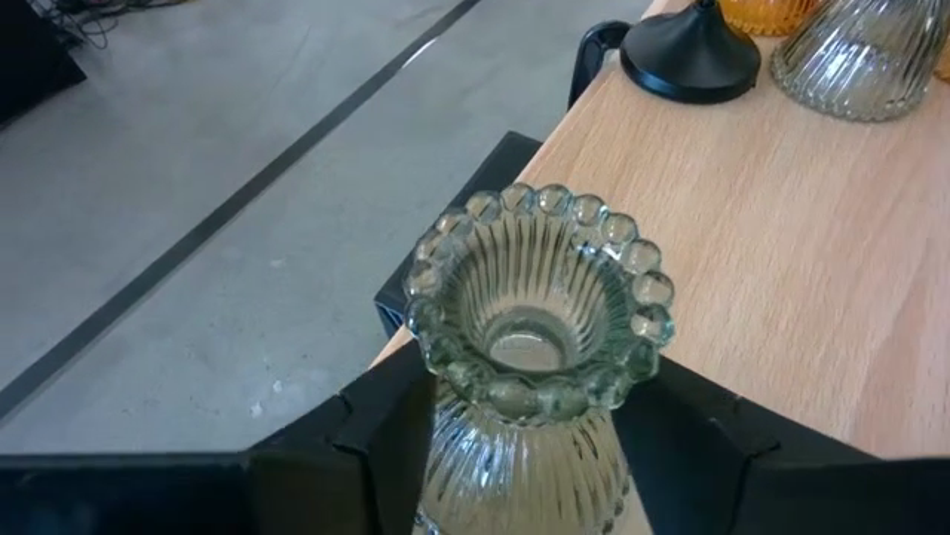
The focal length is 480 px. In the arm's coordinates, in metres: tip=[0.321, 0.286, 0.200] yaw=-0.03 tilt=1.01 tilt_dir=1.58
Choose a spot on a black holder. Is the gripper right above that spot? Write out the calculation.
Black holder: pixel (690, 58)
Spot straight below the gripper: (523, 355)
Gap right in the image ≈ 0.084 m
Gap up in the image ≈ 0.156 m
Image right, in the arm's axes = (cos(yaw), sin(yaw)) = (cos(-0.03), sin(-0.03)) = (1.000, -0.030)
Image up, in the arm's axes = (-sin(yaw), cos(yaw)) = (0.030, 1.000)
Move = gap right × image right + gap up × image up = 0.084 × (1.000, -0.030) + 0.156 × (0.030, 1.000) = (0.089, 0.153) m
Target = tip + move = (0.321, 0.286) + (0.089, 0.153) = (0.410, 0.439) m
Distance to move = √(0.089² + 0.153²) = 0.177 m
Lined up (within 0.02 m)? 0.177 ≥ 0.02, so no
